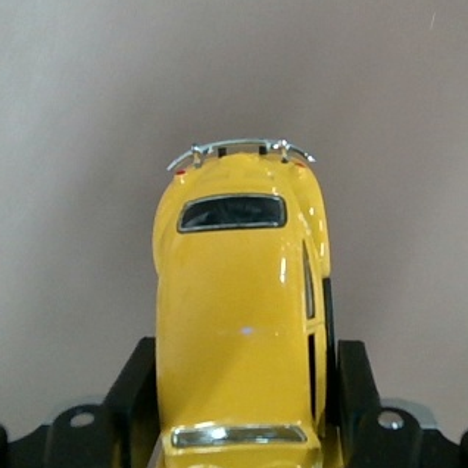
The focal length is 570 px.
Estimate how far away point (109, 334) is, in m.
0.348
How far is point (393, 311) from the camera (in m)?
0.410
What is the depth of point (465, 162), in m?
0.415
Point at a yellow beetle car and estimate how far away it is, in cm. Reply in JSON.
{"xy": [239, 234], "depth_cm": 14.5}
